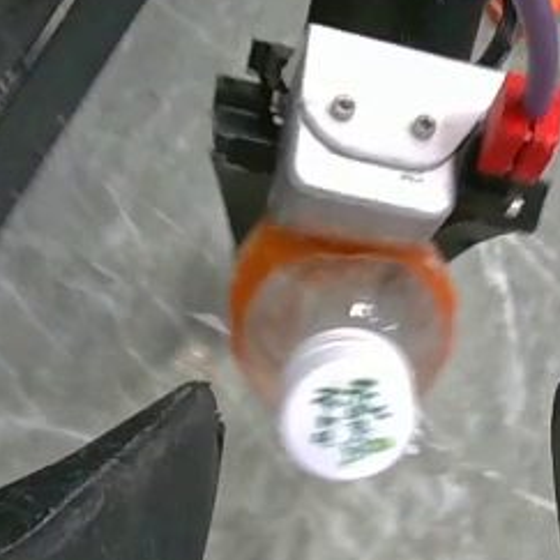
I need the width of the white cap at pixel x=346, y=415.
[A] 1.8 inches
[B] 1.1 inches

B

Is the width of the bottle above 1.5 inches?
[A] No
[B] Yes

B

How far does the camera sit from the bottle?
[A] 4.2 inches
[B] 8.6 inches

B

